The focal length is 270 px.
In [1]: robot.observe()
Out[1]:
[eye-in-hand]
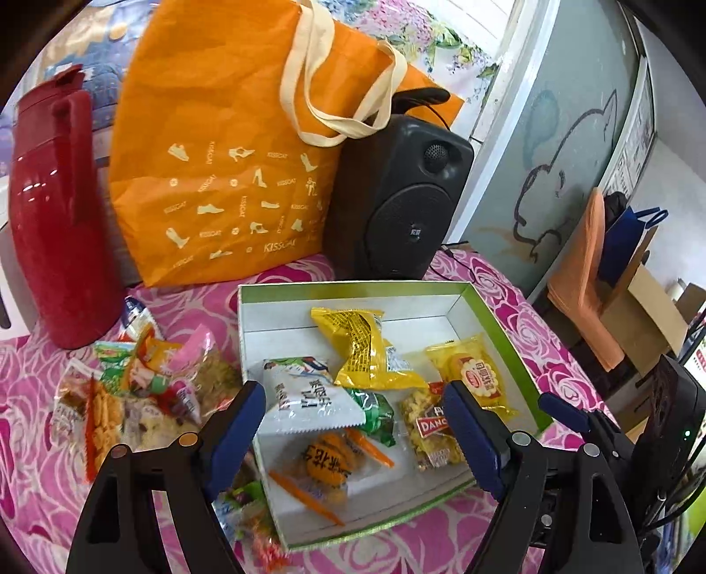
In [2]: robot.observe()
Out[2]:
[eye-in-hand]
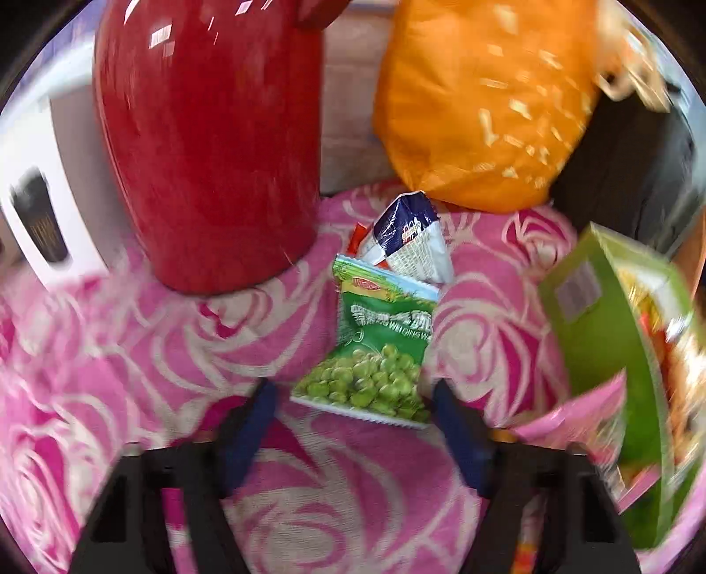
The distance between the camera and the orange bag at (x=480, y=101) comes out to 10.6 cm.
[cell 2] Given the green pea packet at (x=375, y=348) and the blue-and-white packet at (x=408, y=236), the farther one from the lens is the blue-and-white packet.
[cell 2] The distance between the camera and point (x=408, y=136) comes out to 12.3 cm.
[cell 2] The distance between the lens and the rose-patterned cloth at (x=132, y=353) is 10.8 cm.
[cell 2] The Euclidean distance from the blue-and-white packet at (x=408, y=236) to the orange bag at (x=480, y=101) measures 9.4 cm.
